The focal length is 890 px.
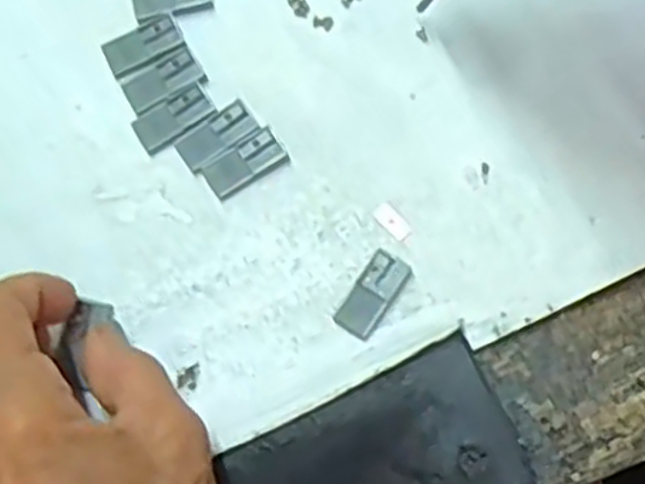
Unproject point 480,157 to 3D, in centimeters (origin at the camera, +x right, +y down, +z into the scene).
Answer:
(5.2, -2.8, 29.2)

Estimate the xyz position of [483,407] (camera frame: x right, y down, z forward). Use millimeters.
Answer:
(49, 50, 267)

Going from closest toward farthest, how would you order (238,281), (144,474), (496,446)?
1. (144,474)
2. (496,446)
3. (238,281)

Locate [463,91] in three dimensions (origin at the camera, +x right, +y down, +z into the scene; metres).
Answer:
(0.048, -0.051, 0.300)

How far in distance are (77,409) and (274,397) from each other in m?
0.07

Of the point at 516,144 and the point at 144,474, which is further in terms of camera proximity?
the point at 516,144

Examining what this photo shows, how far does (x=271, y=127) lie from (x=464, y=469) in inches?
5.05

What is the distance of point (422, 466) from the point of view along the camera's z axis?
0.863 feet

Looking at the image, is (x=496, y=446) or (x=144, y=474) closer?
(x=144, y=474)

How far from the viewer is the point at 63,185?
0.30 metres

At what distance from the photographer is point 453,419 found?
26.6 cm

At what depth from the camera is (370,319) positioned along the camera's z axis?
28.2 cm

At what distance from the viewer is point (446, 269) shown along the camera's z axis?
28.7 cm

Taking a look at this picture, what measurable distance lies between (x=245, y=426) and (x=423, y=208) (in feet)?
0.30

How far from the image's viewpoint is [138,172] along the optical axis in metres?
0.30

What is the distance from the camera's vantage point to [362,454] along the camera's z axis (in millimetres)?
265

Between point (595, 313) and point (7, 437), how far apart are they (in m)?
0.18

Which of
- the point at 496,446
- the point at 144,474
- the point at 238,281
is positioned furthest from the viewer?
the point at 238,281

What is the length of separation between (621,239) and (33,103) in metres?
0.20

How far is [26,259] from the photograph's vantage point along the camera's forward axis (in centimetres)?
29.2

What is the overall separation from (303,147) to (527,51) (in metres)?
0.08

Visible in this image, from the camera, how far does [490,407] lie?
0.876ft

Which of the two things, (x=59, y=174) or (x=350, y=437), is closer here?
(x=350, y=437)
